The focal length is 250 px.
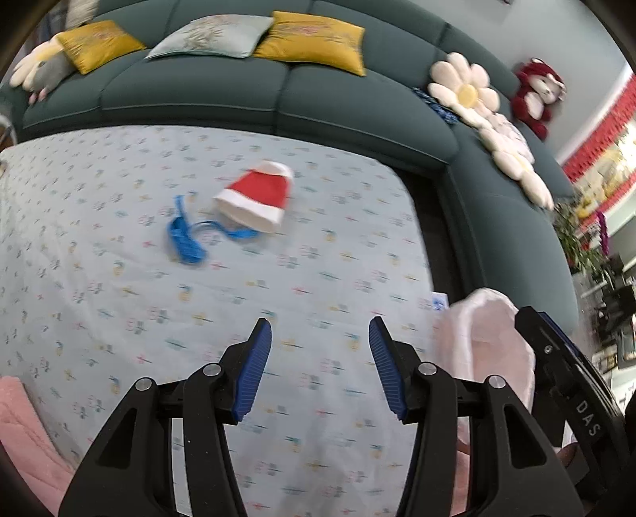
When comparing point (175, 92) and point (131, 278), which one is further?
point (175, 92)

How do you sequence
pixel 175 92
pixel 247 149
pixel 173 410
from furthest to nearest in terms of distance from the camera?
pixel 175 92 → pixel 247 149 → pixel 173 410

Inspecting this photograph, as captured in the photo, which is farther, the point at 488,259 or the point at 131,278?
the point at 488,259

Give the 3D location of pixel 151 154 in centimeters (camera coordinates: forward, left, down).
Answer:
(30.5, 27.3, -16.9)

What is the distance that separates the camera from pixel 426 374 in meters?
0.07

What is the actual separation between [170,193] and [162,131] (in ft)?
0.55

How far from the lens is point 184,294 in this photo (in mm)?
235

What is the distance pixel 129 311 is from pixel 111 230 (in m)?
0.12

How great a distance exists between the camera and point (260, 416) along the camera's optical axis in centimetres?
20.0

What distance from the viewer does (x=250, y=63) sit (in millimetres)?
623

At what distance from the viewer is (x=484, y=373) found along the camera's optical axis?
394mm

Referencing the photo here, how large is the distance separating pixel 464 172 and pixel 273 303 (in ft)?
2.80

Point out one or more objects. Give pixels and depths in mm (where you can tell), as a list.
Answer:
- blue string (185, 239)
- crushed paper cup (254, 197): 279 mm

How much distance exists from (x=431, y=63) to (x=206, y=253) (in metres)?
1.43

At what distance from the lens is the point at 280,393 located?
21.7 cm

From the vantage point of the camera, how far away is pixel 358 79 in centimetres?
72.8

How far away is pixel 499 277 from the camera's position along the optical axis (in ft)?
1.85

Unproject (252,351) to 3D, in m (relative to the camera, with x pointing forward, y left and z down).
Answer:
(0.090, 0.027, 0.037)
